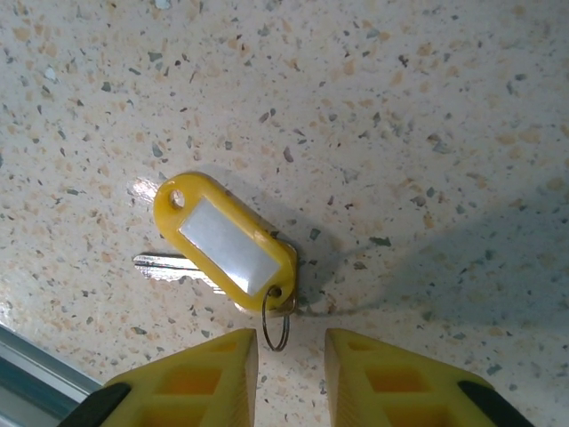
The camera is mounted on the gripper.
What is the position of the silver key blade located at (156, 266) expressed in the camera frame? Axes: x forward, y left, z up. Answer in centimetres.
(11.0, 4.1, -1.6)
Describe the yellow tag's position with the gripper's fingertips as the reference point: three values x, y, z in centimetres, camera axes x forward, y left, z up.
(0.8, 2.4, 3.2)
